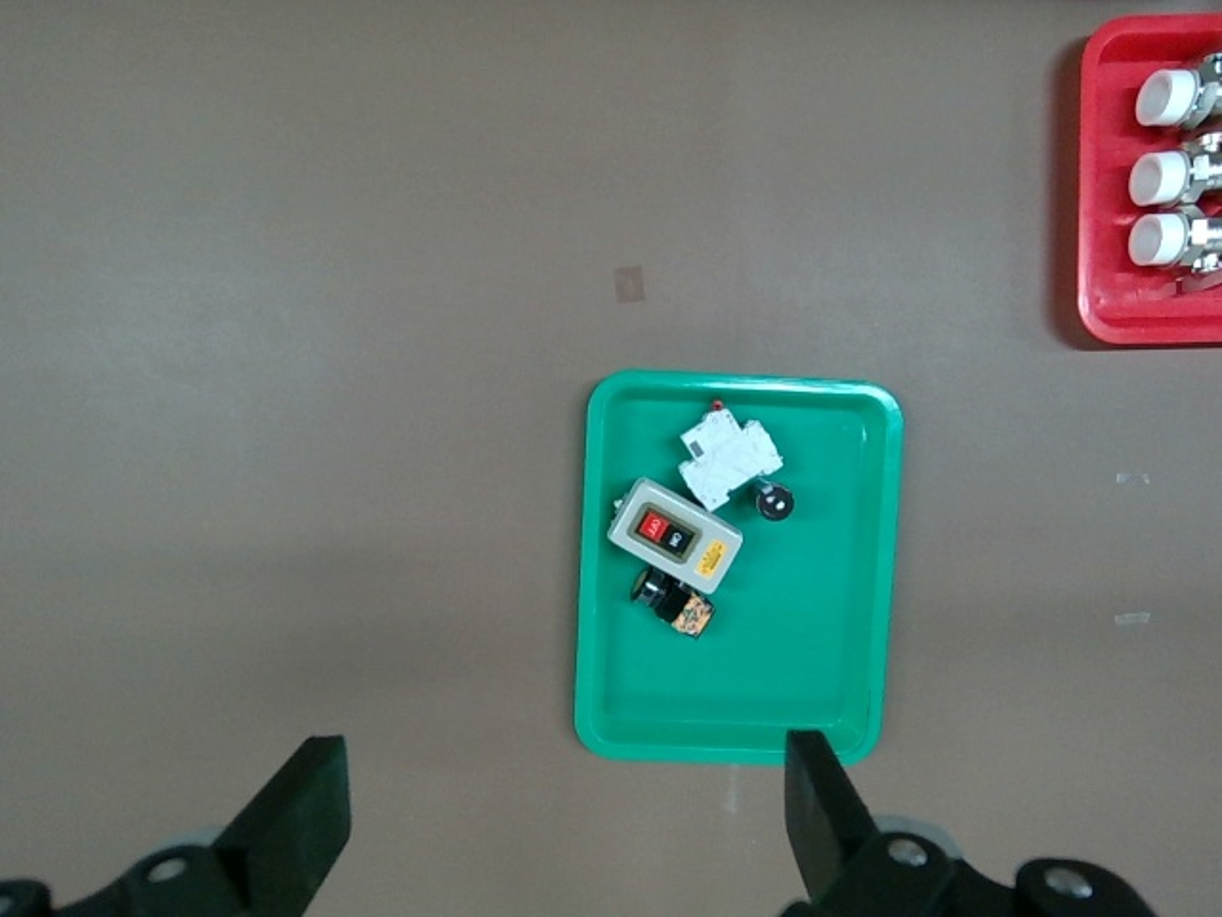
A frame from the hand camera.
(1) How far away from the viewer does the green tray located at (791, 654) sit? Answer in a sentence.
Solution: The green tray located at (791, 654) sits 65.1 centimeters from the camera.
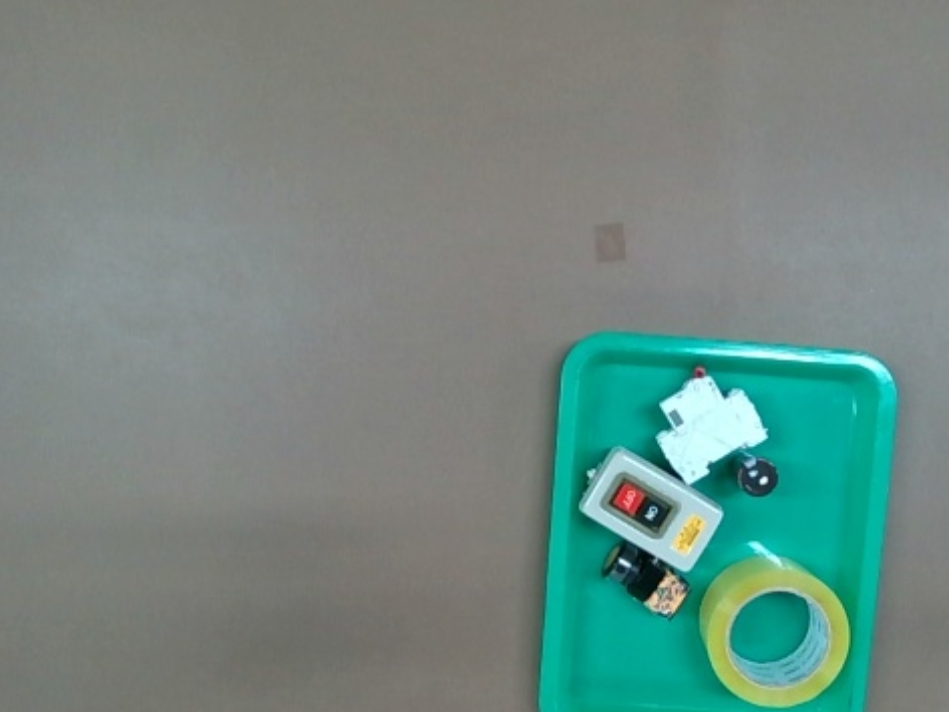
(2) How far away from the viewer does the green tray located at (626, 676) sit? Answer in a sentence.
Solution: The green tray located at (626, 676) sits 65.3 centimeters from the camera.
